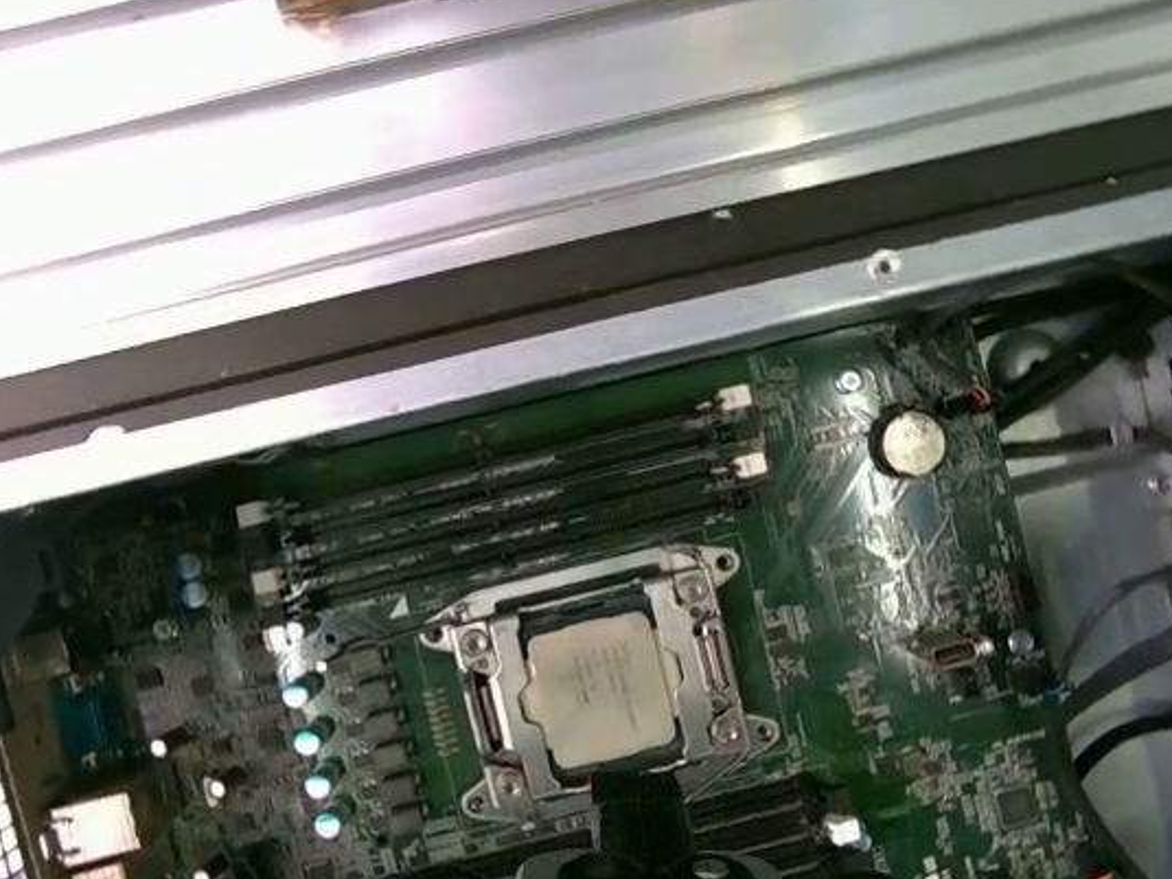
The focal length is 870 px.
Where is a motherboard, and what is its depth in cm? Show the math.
Location: (323, 669)
Endpoints: (41, 796), (1032, 622)
Size in the image = √((1032 - 41)² + (796 - 622)²) = 1006 px
True size ≈ 30.5 cm
Distance from the camera = focal length · true size / size in the image = 870 · 30.5 / 1006 = 26.4 cm
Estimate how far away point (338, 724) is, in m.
0.272
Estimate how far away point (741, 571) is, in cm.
27.6
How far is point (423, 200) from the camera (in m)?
0.295
